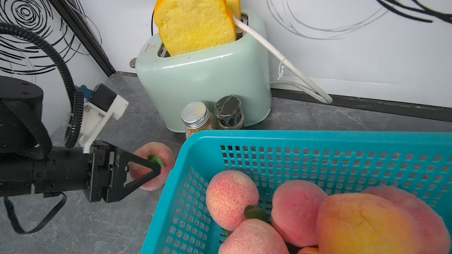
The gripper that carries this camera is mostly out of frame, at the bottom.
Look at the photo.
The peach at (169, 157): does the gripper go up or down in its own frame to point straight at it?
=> Shift down.
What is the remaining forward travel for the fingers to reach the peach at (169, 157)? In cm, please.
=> 22 centimetres ahead.
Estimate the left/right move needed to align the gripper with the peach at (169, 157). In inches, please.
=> Approximately 3 inches to the left.
